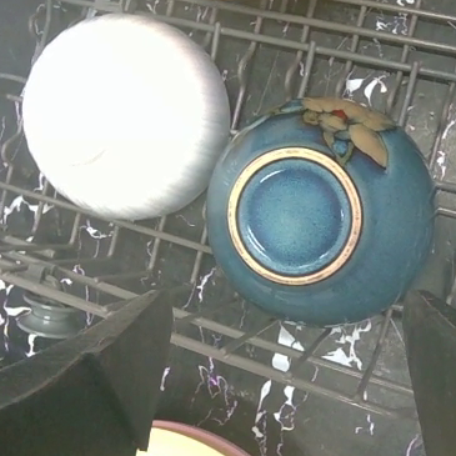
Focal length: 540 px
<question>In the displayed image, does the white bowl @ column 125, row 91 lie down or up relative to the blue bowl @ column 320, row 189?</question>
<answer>up</answer>
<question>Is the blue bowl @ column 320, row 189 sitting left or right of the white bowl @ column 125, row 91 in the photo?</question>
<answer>right</answer>
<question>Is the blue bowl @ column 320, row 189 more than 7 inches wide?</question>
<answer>nope</answer>
